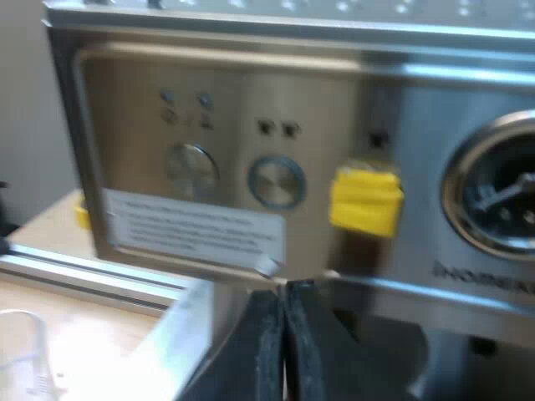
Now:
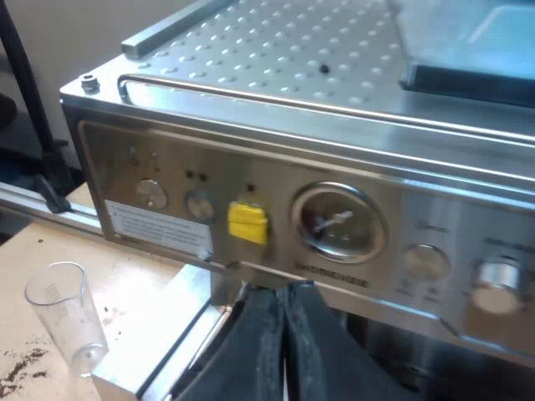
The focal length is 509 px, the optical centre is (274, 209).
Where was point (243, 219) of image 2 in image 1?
[360, 194]
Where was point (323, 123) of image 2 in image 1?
[511, 18]
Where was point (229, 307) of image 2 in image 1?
hidden
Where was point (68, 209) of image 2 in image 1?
[10, 251]
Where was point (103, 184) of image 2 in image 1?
[106, 161]
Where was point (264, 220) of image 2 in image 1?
[397, 195]
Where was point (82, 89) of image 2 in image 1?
[83, 3]
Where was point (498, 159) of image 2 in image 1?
out of view
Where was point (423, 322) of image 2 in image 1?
out of view
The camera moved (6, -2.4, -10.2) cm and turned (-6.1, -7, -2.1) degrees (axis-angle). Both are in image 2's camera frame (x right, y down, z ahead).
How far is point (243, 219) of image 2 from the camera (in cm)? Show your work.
In image 1: (360, 194)
Lens distortion: small
Without the rotation = (360, 194) rotated by (6.1, 7, 2.1) degrees = (428, 143)
Parallax in x = 428 − 243 = 185 px
Pixels from centre = 428 − 274 = 154 px
Depth = (focal length × move right − pixels from centre × move ahead) ÷ parallax = (509 × 6 − 154 × (-10.2)) ÷ 185 = (3054 − (-1570.8)) ÷ 185 = 4624.8 ÷ 185 = 25.0 cm
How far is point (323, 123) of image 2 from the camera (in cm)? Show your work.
In image 1: (511, 18)
Lens distortion: small
Without the rotation = (511, 18) rotated by (6.1, 7, 2.1) degrees = (615, -52)
Parallax in x = 615 − 323 = 292 px
Pixels from centre = 615 − 274 = 341 px
Depth = (focal length × move right − pixels from centre × move ahead) ÷ parallax = (509 × 6 − 341 × (-10.2)) ÷ 292 = (3054 − (-3478.2)) ÷ 292 = 6532.2 ÷ 292 = 22.4 cm
